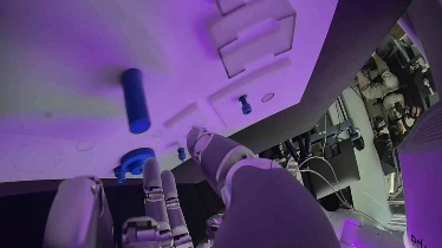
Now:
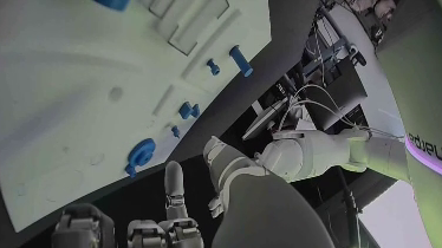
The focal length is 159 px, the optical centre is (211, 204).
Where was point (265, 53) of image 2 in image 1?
[287, 113]
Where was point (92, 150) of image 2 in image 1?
[83, 133]
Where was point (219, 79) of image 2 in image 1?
[243, 119]
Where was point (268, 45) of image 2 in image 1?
[294, 106]
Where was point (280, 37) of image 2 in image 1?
[306, 103]
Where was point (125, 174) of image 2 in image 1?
[113, 175]
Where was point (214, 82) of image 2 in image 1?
[237, 120]
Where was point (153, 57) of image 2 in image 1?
[191, 59]
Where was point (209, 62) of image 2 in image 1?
[242, 97]
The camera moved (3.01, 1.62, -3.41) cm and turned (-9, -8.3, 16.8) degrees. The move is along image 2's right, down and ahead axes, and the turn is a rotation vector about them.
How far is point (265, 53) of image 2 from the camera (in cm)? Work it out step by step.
Match in image 1: (287, 113)
Lens distortion: too large to triangulate
Depth by eye ~ 30.7 cm
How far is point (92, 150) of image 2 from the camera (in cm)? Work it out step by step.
Match in image 1: (83, 133)
Lens distortion: too large to triangulate
Depth by eye ~ 18.0 cm
